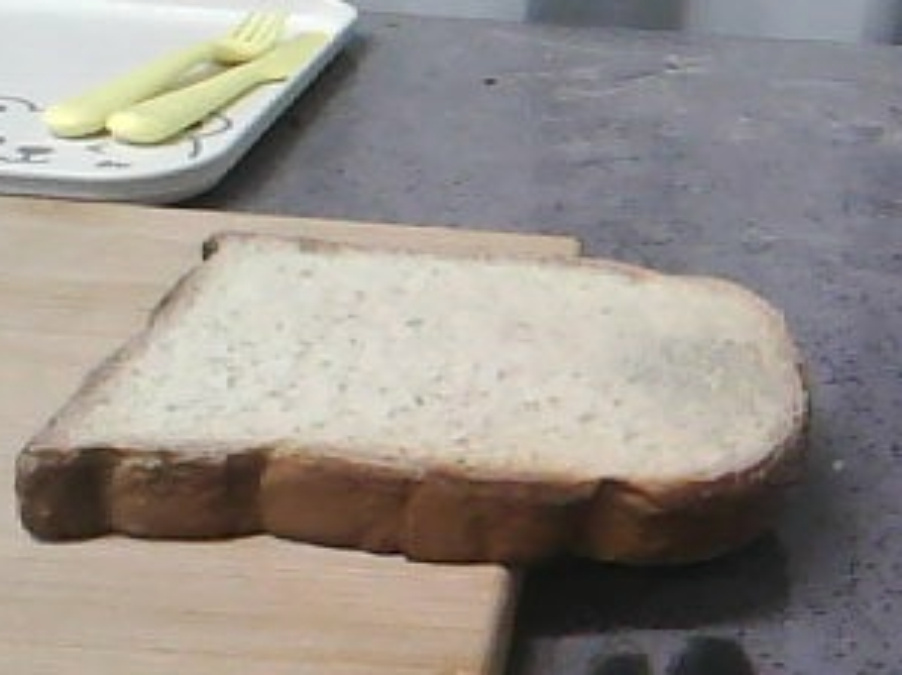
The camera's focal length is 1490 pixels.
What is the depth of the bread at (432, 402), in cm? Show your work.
True span ~ 13.6 cm
Endpoints: (84, 383), (806, 424)
Apparent span = sqrt((806 - 84)**2 + (424 - 383)**2) = 723 px
Distance = focal length * true span / apparent span = 1490 * 13.6 / 723 = 28.0 cm
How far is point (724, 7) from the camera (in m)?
0.74
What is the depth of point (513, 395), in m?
0.29
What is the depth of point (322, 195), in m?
0.48
